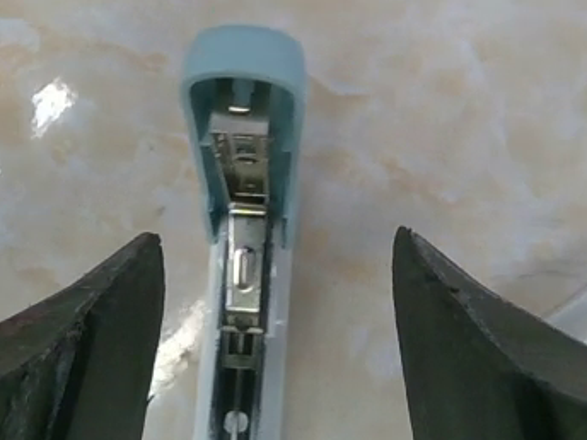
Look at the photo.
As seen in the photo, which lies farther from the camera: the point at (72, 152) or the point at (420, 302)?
the point at (72, 152)
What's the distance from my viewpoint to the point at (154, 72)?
about 10.2 in
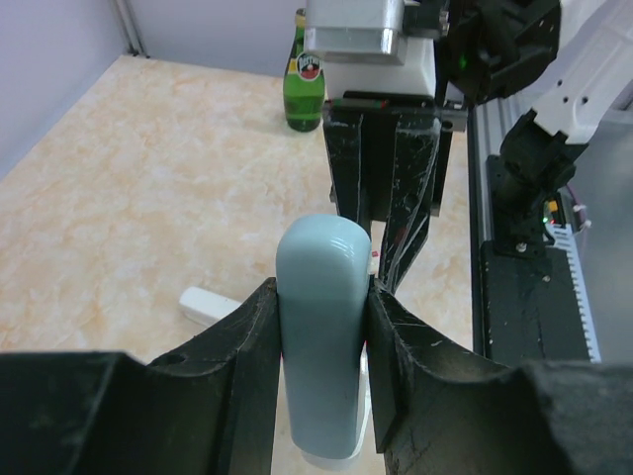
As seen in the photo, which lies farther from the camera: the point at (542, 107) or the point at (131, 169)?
the point at (131, 169)
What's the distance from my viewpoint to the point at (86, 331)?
about 17.7 in
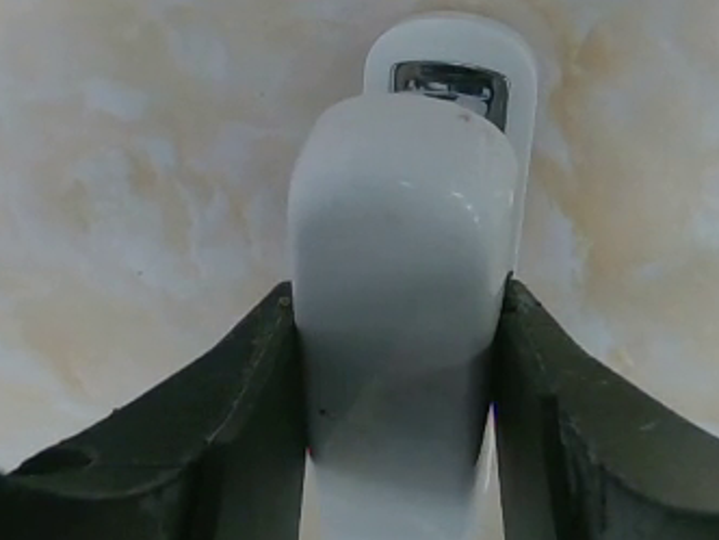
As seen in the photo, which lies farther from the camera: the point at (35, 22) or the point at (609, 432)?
the point at (35, 22)
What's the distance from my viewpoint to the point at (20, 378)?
about 8.4 in
